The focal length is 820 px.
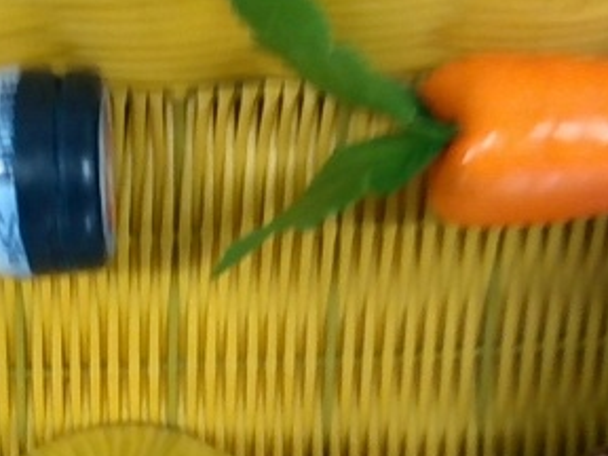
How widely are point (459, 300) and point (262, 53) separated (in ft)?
0.30

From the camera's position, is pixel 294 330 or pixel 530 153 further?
pixel 294 330

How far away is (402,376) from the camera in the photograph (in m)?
0.24

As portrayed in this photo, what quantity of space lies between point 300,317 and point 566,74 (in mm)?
91

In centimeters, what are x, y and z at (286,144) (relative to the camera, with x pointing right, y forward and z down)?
(-0.5, 22.0, -2.2)

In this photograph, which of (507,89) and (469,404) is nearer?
(507,89)

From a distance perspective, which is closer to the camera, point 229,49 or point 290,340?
point 229,49

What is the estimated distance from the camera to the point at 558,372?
0.798ft

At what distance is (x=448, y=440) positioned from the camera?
24.4 centimetres

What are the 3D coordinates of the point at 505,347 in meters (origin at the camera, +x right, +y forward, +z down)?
(0.056, 0.239, 0.034)

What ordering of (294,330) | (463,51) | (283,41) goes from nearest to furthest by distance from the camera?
(283,41), (463,51), (294,330)

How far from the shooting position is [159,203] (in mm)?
221

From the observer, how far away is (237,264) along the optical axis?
22.7cm

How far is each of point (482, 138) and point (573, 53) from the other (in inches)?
1.60

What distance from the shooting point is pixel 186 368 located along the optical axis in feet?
0.76

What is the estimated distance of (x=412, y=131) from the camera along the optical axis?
198 millimetres

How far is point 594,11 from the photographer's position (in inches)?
7.63

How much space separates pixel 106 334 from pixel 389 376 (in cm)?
8.1

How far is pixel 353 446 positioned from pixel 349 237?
6.3 cm

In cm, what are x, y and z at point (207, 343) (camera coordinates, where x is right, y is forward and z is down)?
(-2.7, 22.8, 3.2)

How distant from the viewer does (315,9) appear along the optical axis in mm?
173

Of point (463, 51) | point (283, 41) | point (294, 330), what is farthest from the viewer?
point (294, 330)

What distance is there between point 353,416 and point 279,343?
0.103 ft
